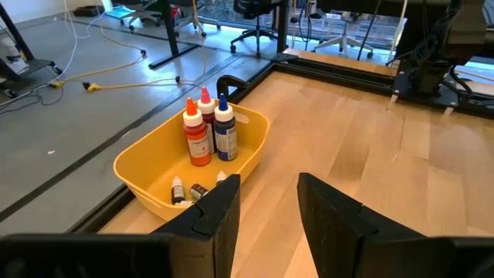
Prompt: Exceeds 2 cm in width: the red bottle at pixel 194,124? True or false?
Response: True.

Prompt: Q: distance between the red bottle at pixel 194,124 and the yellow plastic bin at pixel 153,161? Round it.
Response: Around 9 cm.

